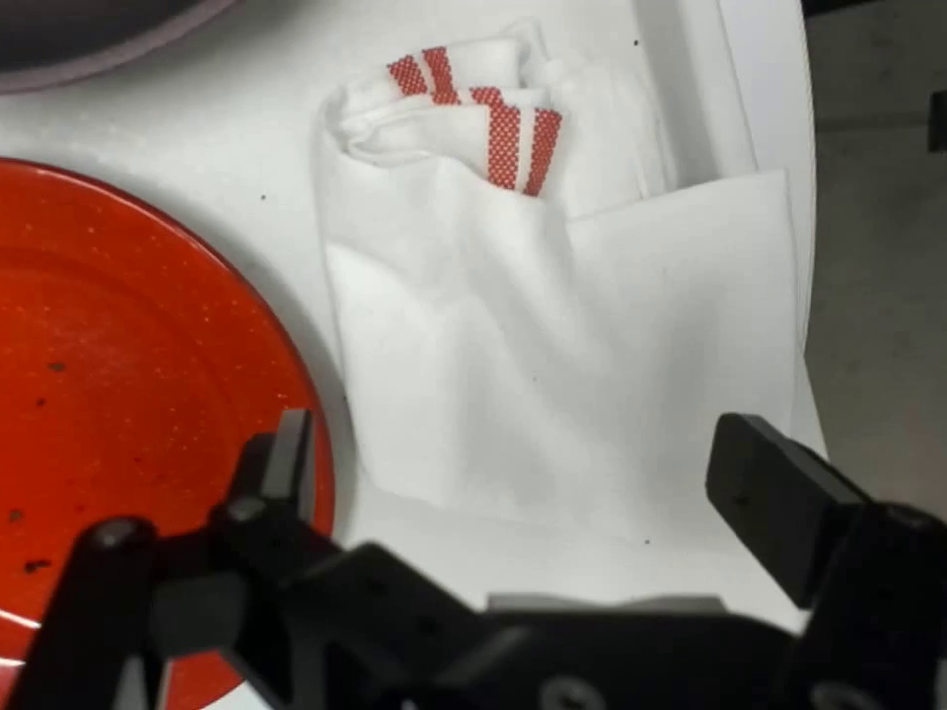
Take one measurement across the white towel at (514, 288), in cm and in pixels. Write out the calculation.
Physical size ≈ 17.2 cm
Edge pixels: (337, 311), (792, 254)
Apparent size = sqrt((792 - 337)^2 + (311 - 254)^2) = 459 px
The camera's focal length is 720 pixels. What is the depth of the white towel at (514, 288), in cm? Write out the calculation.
Distance = focal length * physical size / apparent size = 720 * 17.2 / 459 = 27.0 cm
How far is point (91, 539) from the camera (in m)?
0.105
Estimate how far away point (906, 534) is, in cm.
11.3
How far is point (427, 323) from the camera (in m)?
0.295
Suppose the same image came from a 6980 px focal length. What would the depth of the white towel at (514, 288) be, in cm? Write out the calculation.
Distance = focal length * physical size / apparent size = 6980 * 17.2 / 459 = 261.6 cm
